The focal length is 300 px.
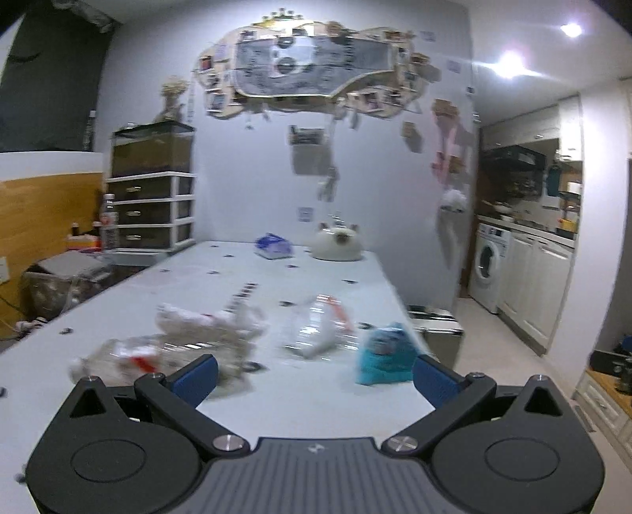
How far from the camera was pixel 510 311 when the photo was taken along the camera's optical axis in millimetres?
2222

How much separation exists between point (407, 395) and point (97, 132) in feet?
5.416

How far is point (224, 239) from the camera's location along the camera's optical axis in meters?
1.176

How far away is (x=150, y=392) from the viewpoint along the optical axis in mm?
81

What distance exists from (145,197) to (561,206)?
3.093 meters

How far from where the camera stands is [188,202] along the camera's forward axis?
108.2cm

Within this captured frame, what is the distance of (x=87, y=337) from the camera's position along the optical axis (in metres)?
0.388

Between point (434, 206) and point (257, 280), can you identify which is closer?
point (257, 280)

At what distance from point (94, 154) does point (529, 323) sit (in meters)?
3.073

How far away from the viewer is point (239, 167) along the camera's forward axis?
3.545 ft

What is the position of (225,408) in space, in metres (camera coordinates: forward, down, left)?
(0.297, 0.131, 0.099)

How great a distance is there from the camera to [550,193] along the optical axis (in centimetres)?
208.7

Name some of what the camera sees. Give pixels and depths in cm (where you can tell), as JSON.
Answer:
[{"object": "blue packet", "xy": [273, 246], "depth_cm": 93.1}, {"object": "white table", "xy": [308, 399], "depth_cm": 32.5}, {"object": "teal bag", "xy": [385, 356], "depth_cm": 36.6}, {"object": "clear plastic wrapper", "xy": [316, 332]}, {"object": "red label", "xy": [144, 363], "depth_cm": 27.6}]

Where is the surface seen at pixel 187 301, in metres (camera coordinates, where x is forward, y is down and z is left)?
(0.581, 0.025, 0.269)

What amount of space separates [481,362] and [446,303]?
89.1cm

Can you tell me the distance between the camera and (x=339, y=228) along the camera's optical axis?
0.954m

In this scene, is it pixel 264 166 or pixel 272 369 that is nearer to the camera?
pixel 272 369

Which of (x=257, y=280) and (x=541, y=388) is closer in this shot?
(x=541, y=388)
